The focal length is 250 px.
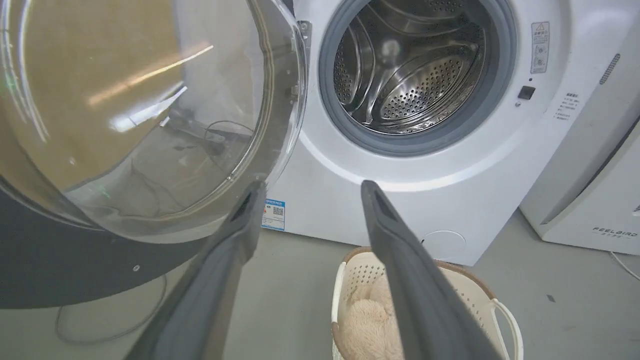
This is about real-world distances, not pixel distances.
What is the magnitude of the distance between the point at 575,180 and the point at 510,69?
0.547 m

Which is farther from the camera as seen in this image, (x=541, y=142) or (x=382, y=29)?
(x=382, y=29)

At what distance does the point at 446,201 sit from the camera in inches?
21.43

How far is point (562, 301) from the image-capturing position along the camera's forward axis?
0.603 metres

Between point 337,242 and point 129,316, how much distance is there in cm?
51.5

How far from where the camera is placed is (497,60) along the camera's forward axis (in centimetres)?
40.1

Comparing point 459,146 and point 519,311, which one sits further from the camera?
point 519,311

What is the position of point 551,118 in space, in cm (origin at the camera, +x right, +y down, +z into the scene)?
(42.0, -9.8, 41.3)

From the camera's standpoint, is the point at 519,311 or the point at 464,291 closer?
the point at 464,291

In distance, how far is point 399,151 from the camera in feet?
1.708

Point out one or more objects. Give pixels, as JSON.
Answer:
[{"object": "white appliance marked FEELBIRD", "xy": [590, 200]}]

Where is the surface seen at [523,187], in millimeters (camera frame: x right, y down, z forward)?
(433, 28, 492)

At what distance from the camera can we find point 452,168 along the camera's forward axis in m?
0.516

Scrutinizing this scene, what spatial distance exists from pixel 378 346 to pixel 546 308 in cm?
52.7

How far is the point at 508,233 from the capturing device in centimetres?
80.2

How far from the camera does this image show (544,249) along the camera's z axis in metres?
0.753

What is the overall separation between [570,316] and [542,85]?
1.963 feet

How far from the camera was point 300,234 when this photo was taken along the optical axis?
2.251ft
